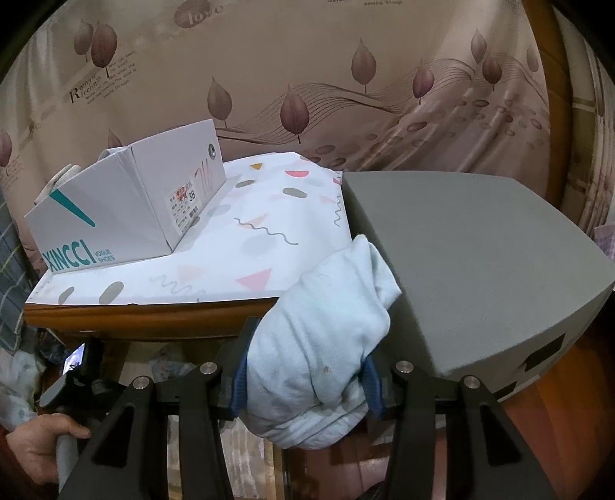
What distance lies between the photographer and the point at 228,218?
250 mm

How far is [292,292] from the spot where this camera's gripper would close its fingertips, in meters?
0.04

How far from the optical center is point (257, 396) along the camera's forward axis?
82 mm

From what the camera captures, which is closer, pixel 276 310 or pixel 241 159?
pixel 276 310

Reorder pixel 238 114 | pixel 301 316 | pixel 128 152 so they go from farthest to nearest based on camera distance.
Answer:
pixel 238 114
pixel 128 152
pixel 301 316

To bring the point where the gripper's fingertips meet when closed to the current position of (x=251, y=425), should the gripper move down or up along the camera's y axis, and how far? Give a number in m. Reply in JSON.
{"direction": "down", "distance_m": 0.038}

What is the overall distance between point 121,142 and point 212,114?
0.25m

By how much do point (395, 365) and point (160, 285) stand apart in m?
0.18

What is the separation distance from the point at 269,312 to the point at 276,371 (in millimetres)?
26

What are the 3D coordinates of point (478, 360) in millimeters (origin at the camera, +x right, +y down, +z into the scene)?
(119, 68, 121)

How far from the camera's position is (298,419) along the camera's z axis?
0.09 m

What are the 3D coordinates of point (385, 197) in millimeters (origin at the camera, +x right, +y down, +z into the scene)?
(119, -97, 334)

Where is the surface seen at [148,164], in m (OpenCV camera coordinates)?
(-0.144, -0.089, 0.169)

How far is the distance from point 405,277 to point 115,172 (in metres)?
0.28

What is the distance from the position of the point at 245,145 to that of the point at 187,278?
1.285 ft

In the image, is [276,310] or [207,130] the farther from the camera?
[207,130]

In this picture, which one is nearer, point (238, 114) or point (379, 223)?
point (379, 223)

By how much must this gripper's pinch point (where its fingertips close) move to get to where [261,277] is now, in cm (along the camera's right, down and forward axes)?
(-3.3, -2.5, 3.6)

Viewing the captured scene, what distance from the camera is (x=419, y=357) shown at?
0.15m

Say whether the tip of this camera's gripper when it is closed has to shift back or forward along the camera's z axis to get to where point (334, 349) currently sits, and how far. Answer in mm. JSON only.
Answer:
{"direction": "back", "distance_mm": 45}

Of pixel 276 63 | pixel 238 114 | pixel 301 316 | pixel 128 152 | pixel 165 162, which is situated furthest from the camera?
pixel 238 114

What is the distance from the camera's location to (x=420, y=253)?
0.721 feet

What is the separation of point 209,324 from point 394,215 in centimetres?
24.7

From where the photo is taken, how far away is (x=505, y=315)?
143 millimetres

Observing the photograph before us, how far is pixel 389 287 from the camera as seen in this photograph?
0.343ft

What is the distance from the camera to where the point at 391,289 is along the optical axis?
0.342ft

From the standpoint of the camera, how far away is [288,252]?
18.7 centimetres
